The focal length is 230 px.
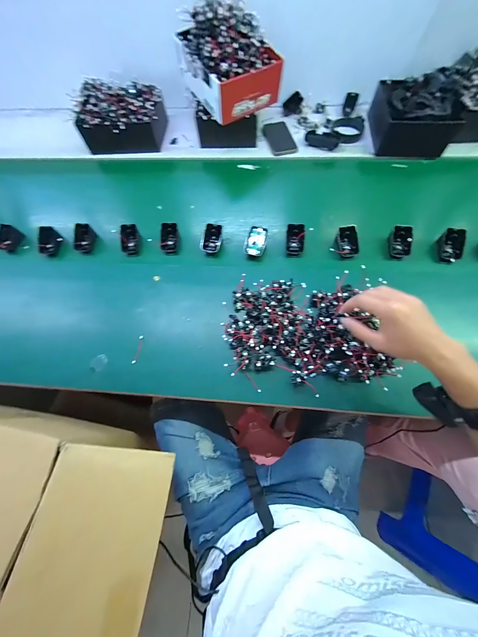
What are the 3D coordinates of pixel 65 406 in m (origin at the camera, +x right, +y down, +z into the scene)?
(-0.466, 0.238, 0.620)

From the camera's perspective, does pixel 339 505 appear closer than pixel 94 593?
No

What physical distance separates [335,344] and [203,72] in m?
0.734

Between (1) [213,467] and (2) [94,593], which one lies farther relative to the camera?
(1) [213,467]

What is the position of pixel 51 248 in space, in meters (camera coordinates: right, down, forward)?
(-0.486, -0.182, 0.596)

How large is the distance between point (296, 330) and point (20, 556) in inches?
20.82

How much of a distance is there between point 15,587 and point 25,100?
1.762 meters

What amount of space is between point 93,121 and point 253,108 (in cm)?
45.5

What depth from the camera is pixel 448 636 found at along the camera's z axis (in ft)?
0.649

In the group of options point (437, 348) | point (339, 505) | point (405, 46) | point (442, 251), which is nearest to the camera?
point (437, 348)

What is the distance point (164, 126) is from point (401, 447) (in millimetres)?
1230

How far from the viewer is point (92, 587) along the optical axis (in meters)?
0.336

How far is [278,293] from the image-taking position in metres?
0.481

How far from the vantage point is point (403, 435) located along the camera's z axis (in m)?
0.648

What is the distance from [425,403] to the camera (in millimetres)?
343

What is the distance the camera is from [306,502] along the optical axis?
461 mm

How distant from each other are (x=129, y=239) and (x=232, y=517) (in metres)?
0.650

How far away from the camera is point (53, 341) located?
0.583 metres

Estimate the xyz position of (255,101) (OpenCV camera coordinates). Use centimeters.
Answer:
(4.3, -57.9, 61.5)

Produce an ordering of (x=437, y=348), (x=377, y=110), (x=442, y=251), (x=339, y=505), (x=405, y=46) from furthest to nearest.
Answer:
(x=405, y=46) → (x=377, y=110) → (x=442, y=251) → (x=339, y=505) → (x=437, y=348)

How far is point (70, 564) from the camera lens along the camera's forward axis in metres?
0.334

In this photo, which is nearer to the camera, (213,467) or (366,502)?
(213,467)

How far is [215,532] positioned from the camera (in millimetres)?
443
